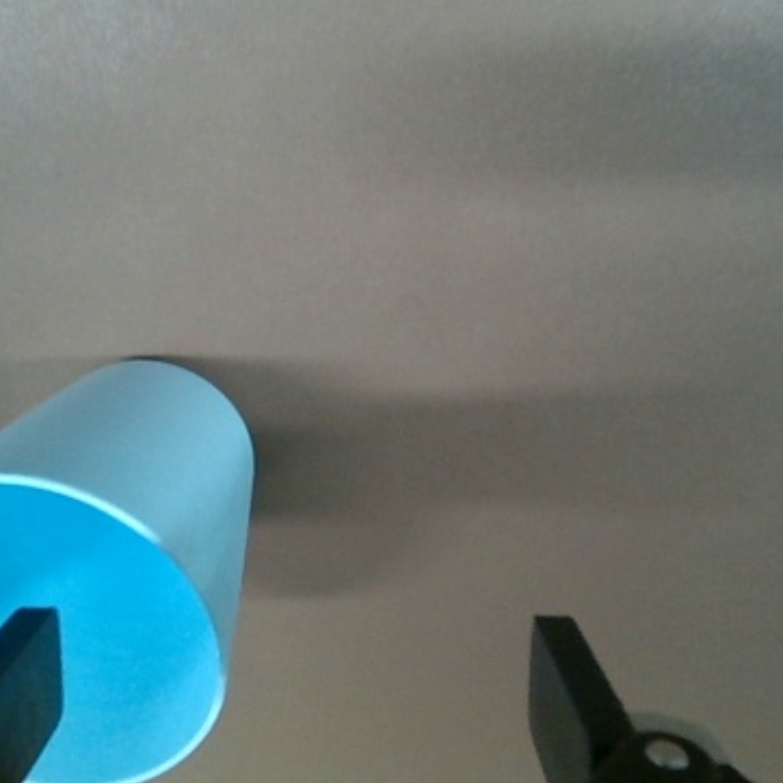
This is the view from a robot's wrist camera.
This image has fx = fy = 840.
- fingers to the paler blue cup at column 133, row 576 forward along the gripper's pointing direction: 6.8 cm
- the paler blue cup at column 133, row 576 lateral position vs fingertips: left: 5.0 cm
